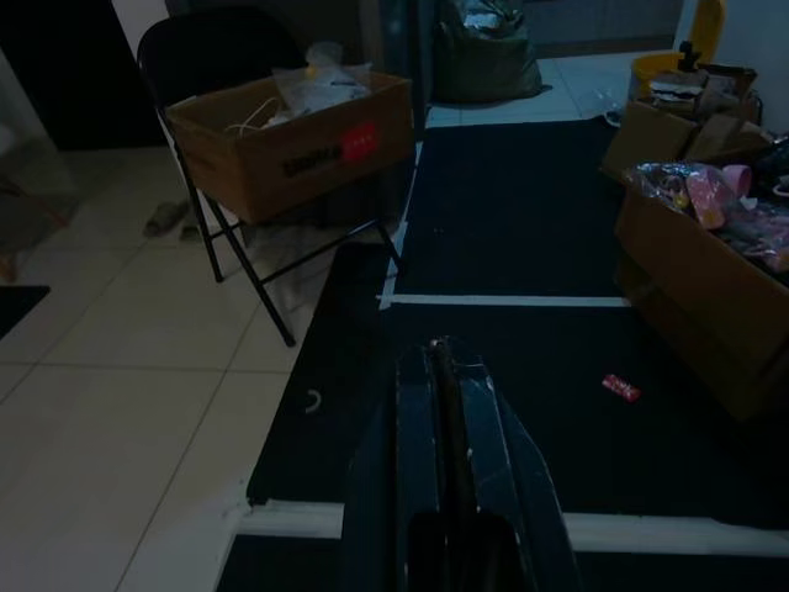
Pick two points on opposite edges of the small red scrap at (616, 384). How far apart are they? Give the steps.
True size ≈ 7.7 cm
Edges: (604, 377), (637, 397)
Size in the image = sqrt((637 - 604)^2 + (397 - 377)^2) = 39 px
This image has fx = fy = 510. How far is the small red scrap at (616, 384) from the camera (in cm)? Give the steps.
Depth = focal length * true size / size in the image = 510 * 7.7 / 39 = 100.7 cm
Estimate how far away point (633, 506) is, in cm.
87.2
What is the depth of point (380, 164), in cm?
115.6
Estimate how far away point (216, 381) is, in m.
1.219
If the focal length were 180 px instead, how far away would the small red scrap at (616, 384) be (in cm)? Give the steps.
Depth = focal length * true size / size in the image = 180 * 7.7 / 39 = 35.5 cm
